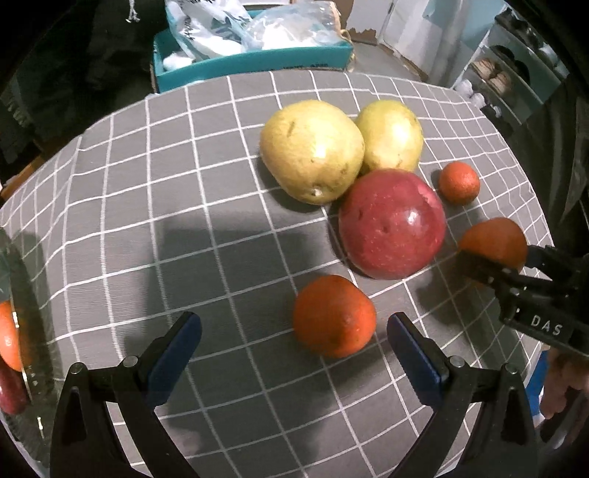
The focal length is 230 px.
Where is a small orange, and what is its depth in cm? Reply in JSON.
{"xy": [334, 317], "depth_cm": 10.2}
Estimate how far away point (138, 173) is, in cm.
14.0
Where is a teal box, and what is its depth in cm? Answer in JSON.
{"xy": [334, 57], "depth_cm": 29.5}
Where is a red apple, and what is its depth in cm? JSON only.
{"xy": [391, 216], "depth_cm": 10.6}
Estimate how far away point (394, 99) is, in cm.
20.9
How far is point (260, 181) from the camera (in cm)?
16.1
